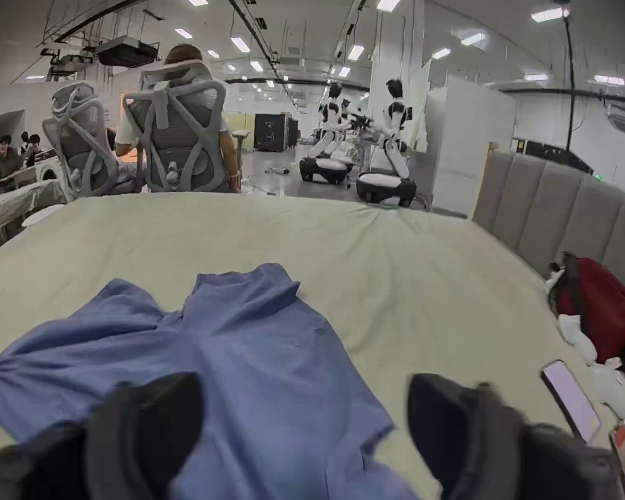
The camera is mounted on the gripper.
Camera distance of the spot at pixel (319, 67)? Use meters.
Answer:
6.36 meters
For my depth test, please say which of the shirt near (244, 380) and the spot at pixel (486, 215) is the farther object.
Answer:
the spot at pixel (486, 215)
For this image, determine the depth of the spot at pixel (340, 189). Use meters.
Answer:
3.30 meters
